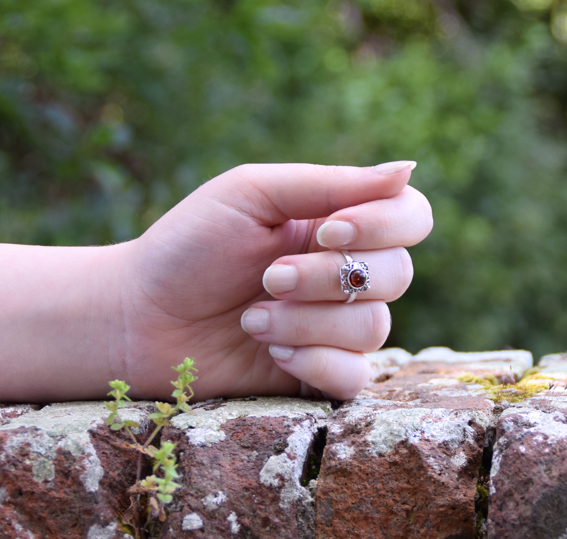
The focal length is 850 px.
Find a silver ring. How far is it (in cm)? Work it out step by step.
Pixel: (354, 276)
Opposite edges: (348, 251), (354, 300)
Span in pixels = √((354 − 348)² + (300 − 251)²) = 49 px
True span ≈ 1.8 cm
Distance from the camera = focal length × true span ÷ span in pixels = 850 × 1.8 ÷ 49 = 31.2 cm
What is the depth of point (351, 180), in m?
0.306
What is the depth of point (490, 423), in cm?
28.2
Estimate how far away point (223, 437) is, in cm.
28.0
